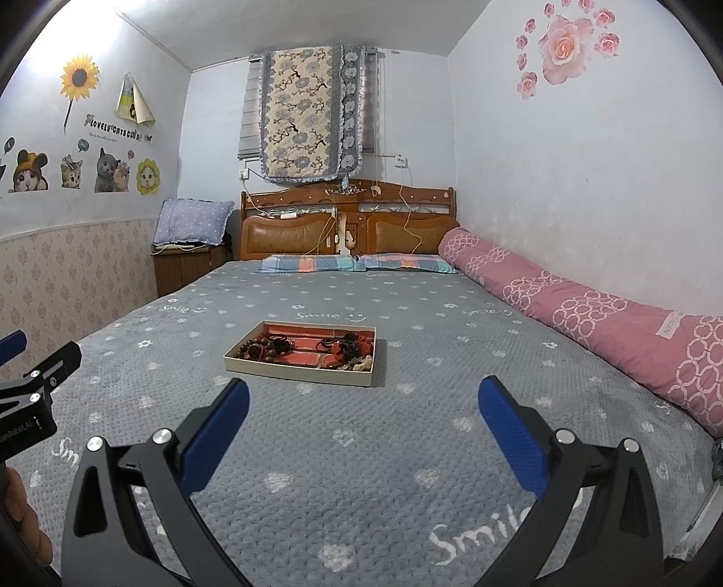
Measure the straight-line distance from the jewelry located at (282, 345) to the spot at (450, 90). 263 cm.
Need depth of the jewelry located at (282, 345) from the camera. 66 cm.
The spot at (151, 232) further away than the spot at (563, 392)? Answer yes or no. Yes.
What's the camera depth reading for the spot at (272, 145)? 195 cm.
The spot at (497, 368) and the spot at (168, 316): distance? 108 cm.
